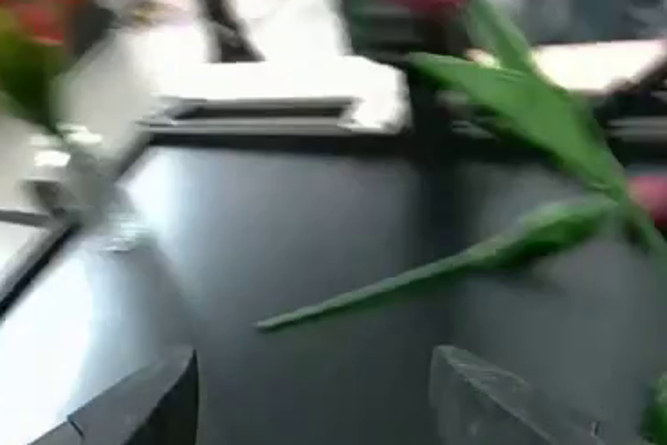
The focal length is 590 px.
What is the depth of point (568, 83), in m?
0.58
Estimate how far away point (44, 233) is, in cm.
67.8
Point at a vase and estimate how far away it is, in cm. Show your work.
Pixel: (74, 188)
Endpoints: (48, 134), (108, 249)
Size in pixels = √((108 - 48)² + (249 - 134)²) = 130 px
True size ≈ 13.2 cm
Distance = focal length · true size / size in pixels = 590 · 13.2 / 130 = 59.9 cm
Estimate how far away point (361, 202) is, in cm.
56.2
